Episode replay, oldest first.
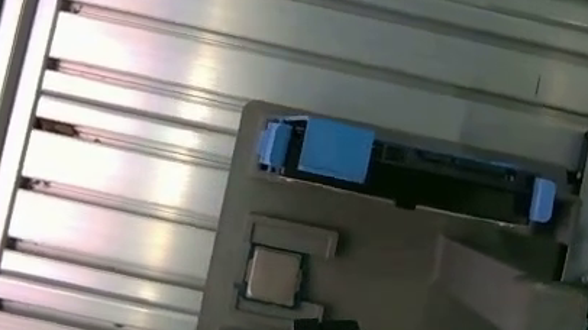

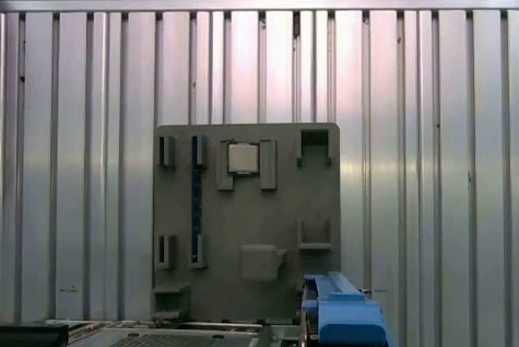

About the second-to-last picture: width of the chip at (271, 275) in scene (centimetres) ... 3.3
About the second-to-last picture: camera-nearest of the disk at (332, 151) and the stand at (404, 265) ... disk
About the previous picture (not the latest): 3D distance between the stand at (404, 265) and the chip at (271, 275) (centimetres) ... 8.6
